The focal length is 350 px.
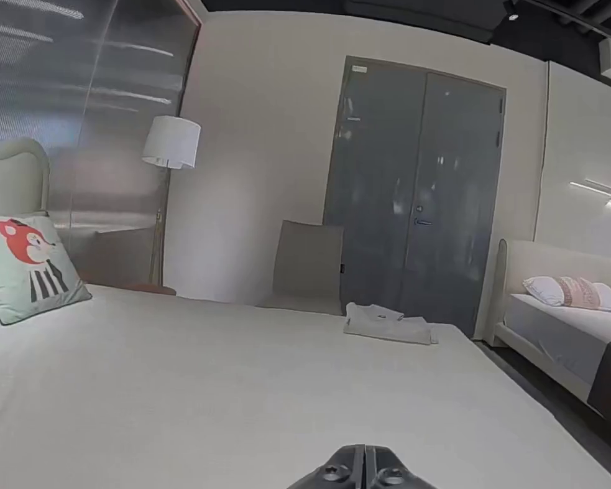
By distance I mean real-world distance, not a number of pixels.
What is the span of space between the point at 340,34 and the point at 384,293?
2318 mm

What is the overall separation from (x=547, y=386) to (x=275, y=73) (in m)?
3.206

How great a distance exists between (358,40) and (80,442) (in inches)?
128.50

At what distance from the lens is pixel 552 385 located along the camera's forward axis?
1.778 m

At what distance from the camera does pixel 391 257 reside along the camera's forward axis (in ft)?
9.432

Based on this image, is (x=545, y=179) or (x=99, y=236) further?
(x=545, y=179)

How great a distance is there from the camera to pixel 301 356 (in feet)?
2.856

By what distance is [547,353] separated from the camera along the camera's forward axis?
5.878ft

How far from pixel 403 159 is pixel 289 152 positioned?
3.077 ft

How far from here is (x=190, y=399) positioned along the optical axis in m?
0.604

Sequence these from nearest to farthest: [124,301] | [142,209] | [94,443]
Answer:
[94,443] < [124,301] < [142,209]

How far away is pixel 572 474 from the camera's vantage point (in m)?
0.366

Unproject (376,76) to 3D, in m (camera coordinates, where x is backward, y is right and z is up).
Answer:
(-2.814, 0.547, 1.462)

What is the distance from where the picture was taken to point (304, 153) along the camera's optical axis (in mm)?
2886

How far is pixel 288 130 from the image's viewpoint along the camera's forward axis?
9.474ft

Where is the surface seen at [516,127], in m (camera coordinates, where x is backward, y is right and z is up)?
(-2.715, 1.839, 1.127)

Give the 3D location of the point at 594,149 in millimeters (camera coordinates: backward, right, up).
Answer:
(-2599, 2734, 1066)

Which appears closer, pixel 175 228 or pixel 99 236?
pixel 99 236

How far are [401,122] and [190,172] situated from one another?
1.808 m

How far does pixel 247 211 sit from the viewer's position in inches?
114.87

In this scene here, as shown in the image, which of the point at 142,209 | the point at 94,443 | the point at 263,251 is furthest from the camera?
the point at 263,251

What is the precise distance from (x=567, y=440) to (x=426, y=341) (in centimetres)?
57.9

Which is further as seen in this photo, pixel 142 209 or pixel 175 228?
pixel 175 228
